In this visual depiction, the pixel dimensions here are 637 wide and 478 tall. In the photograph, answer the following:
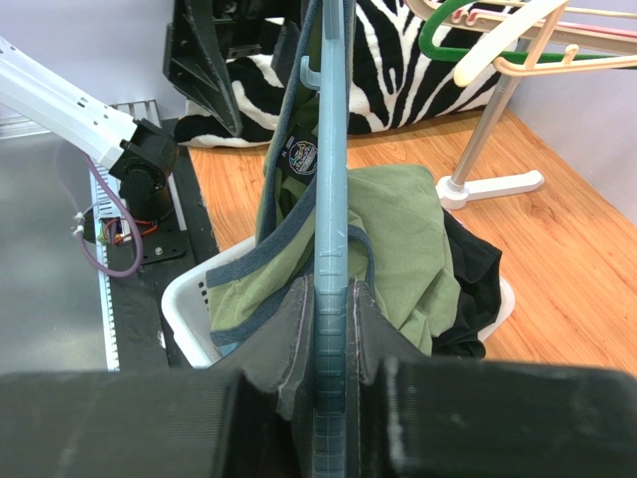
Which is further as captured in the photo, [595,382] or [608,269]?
[608,269]

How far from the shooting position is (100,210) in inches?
26.32

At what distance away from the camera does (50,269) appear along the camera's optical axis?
1.969 ft

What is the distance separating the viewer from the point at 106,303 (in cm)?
57.3

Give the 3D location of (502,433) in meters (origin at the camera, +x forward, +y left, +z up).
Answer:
(0.030, -0.013, -0.014)

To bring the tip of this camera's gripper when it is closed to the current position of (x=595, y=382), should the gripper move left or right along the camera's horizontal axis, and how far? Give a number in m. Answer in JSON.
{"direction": "right", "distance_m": 0.019}

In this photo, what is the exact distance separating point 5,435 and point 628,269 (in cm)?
84.5

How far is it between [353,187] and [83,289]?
402 mm

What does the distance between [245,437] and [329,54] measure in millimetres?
152

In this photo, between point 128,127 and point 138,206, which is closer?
point 128,127

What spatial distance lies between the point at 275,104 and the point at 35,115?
354mm

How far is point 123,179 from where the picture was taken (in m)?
0.570

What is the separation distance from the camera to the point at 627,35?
413 mm

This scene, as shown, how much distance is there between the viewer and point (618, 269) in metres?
0.682

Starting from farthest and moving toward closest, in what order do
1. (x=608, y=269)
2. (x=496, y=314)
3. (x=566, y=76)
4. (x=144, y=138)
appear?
(x=566, y=76)
(x=608, y=269)
(x=144, y=138)
(x=496, y=314)

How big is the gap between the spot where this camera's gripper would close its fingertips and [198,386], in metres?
0.117

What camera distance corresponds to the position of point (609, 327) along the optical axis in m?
0.612

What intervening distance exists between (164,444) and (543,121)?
3.335 feet

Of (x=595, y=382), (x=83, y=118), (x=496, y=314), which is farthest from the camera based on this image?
(x=83, y=118)

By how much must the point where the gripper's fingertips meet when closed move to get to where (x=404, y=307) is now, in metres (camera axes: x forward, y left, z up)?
(0.241, -0.076, -0.046)

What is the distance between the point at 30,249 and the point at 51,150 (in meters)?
0.225

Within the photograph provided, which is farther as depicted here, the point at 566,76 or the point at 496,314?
the point at 566,76

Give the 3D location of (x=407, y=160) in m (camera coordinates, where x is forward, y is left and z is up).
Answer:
(0.816, -0.172, 0.150)

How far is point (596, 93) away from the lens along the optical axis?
2.497ft

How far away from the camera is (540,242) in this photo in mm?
708

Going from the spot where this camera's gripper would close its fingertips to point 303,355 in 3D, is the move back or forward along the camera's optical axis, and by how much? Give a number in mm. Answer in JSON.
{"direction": "back", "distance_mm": 67}

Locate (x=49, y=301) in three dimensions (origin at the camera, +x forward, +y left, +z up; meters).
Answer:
(0.570, 0.355, -0.082)
